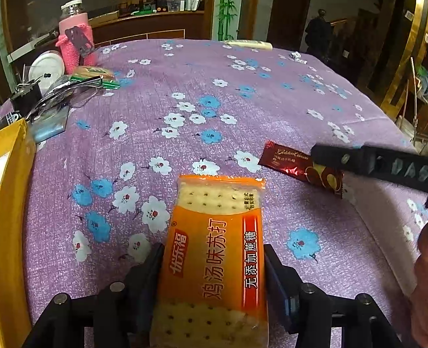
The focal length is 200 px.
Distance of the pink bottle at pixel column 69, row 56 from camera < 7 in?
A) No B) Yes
A
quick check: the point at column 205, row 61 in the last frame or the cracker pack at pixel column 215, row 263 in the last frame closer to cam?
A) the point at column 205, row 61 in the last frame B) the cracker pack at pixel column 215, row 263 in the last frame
B
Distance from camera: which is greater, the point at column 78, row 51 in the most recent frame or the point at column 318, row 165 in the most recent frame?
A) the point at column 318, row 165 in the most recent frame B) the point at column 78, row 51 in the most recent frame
B
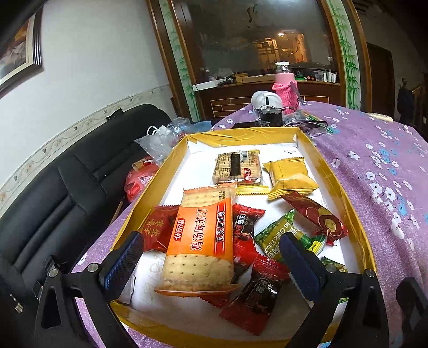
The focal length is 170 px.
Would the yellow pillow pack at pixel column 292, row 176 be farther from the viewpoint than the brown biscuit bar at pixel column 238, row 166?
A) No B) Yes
A
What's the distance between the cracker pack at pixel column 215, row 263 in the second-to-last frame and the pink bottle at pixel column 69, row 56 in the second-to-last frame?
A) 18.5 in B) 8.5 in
A
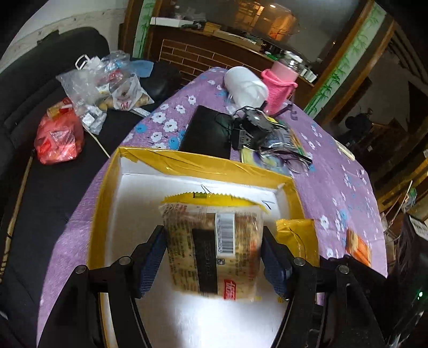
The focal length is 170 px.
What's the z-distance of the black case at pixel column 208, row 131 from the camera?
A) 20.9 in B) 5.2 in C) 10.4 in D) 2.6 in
C
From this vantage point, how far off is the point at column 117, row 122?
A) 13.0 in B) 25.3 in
B
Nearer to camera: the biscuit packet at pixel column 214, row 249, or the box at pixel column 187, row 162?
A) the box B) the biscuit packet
B
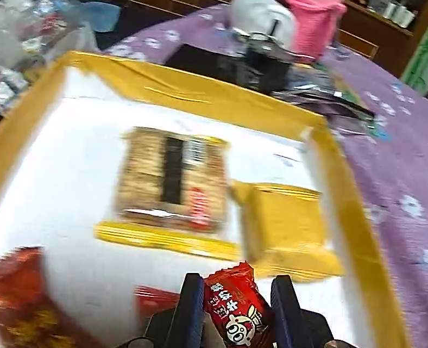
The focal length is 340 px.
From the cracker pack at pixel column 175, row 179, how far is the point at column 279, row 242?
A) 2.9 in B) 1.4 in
A
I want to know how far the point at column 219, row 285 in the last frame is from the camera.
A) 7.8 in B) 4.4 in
B
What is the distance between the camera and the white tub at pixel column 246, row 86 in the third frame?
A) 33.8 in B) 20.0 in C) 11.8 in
C
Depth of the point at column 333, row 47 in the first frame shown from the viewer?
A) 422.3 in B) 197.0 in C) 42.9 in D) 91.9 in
D
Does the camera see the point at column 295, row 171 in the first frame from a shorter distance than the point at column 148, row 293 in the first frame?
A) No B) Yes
A
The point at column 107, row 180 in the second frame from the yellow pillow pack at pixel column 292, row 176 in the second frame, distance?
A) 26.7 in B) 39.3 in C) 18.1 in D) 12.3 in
B
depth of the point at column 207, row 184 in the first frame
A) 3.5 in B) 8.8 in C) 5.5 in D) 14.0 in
C
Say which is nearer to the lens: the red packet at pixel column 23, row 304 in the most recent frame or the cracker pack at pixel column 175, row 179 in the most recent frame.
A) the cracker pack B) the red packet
B
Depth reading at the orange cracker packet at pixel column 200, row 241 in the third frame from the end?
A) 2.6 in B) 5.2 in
B
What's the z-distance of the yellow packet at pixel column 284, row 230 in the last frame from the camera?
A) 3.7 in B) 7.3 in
B
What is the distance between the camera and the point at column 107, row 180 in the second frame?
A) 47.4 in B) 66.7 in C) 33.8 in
C
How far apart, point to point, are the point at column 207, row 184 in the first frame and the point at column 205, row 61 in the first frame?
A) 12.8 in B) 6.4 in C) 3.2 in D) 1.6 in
A
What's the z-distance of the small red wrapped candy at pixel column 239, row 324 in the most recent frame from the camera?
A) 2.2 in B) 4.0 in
B
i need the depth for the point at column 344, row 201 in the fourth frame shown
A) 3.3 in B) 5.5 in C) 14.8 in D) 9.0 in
D
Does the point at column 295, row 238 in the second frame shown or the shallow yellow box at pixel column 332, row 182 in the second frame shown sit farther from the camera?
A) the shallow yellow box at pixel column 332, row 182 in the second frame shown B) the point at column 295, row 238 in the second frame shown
A
